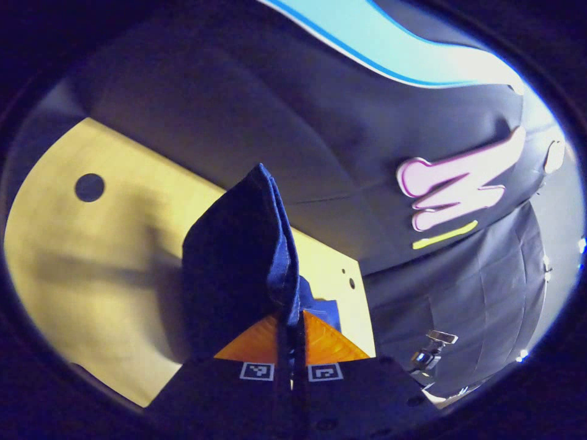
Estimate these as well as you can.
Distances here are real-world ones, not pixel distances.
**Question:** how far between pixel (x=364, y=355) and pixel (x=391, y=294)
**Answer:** 104.9 cm

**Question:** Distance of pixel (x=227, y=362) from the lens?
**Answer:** That's 5.9 cm.

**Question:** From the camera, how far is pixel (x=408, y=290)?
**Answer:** About 85.7 cm.

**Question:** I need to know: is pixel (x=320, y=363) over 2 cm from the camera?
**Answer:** Yes.

